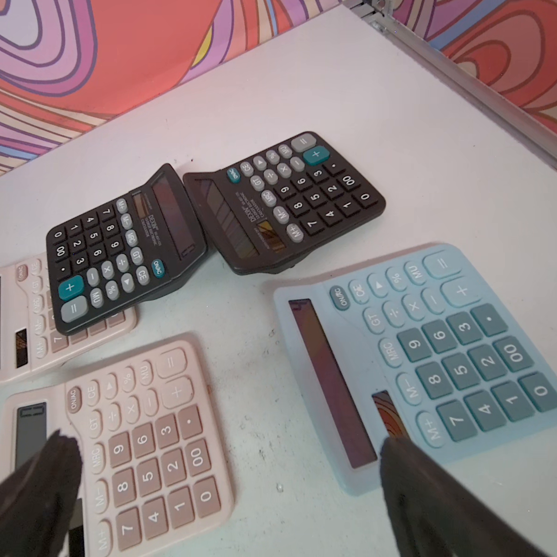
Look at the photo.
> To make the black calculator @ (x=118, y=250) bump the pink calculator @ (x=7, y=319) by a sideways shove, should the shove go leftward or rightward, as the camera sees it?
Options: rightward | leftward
leftward
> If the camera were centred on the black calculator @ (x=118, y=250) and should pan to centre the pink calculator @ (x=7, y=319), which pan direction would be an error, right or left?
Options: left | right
right
